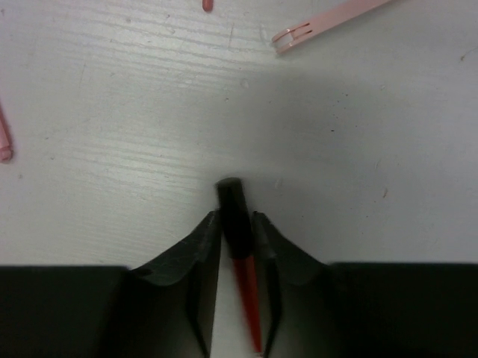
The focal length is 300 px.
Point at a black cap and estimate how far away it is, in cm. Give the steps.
Location: (233, 208)
Endpoints: (226, 178), (242, 258)
Size in the image = √((242 − 226)² + (258 − 178)²) = 82 px
Physical size ≈ 4.0 cm
Distance from the camera = focal length × physical size ÷ size in the image = 300 × 4.0 ÷ 82 = 14.6 cm
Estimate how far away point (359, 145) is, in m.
0.138
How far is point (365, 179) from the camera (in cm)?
14.3
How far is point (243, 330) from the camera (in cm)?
16.9
